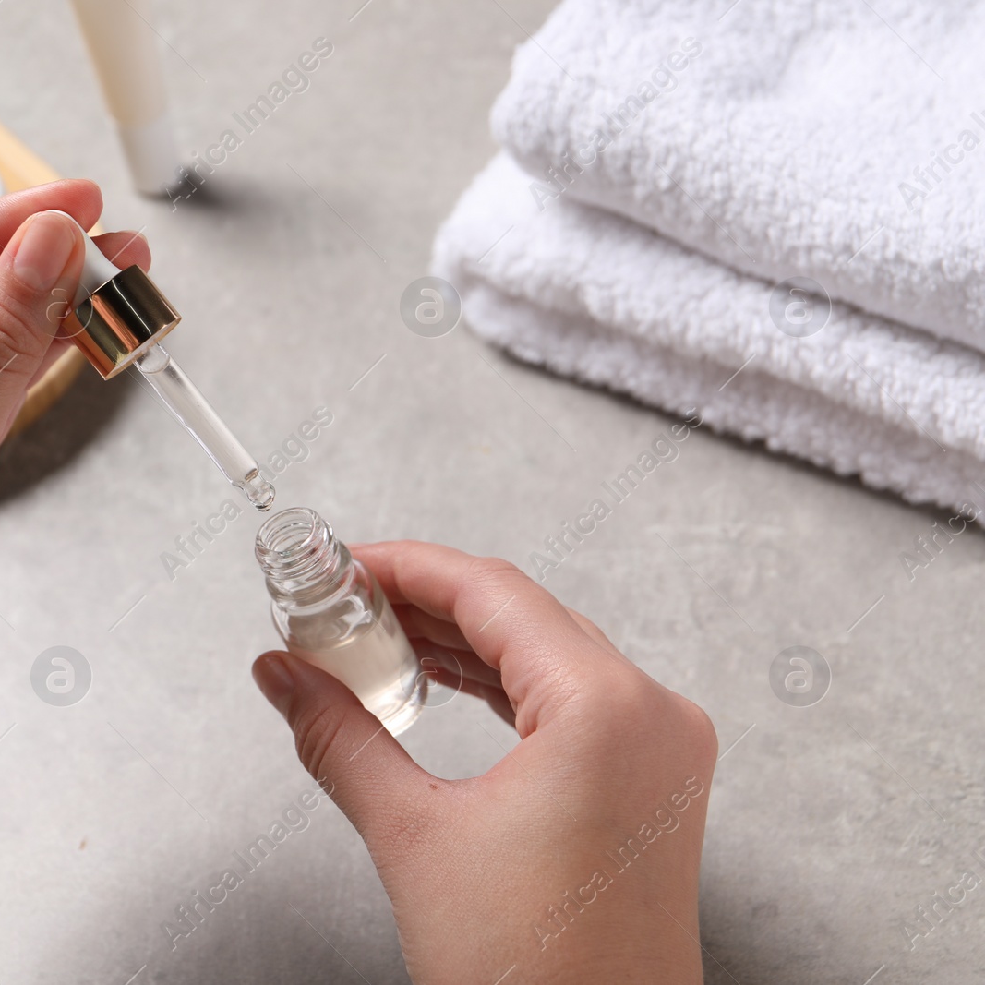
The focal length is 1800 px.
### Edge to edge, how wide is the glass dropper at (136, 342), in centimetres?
Looks like 1.9 centimetres.

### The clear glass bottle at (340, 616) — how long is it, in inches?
I'd guess 2.2 inches.

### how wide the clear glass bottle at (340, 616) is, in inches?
I'd put it at 1.0 inches.

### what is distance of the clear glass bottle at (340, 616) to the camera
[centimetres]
That's 40.6 centimetres.

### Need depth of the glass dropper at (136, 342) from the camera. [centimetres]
37.3 centimetres.

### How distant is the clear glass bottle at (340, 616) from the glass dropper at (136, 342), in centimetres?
About 8.0 centimetres apart.

